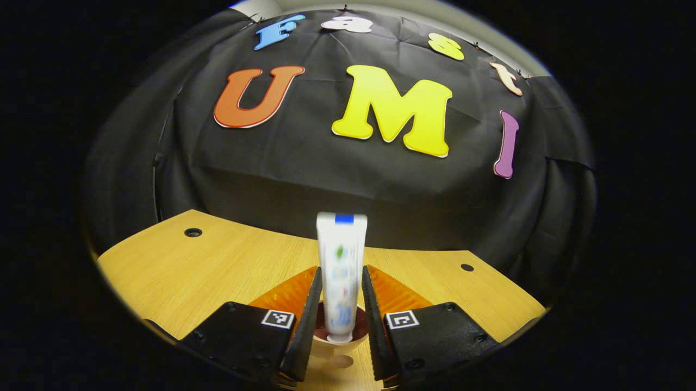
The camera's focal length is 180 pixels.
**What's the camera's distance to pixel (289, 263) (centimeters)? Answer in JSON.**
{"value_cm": 32.9}

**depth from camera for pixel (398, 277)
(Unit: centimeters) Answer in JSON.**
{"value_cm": 33.9}

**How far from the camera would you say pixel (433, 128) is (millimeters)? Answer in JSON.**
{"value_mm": 414}

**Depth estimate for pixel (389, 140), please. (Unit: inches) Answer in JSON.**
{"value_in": 16.3}

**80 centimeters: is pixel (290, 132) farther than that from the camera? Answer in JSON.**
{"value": false}

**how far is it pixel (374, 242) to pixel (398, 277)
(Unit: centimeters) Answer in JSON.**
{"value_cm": 15.1}

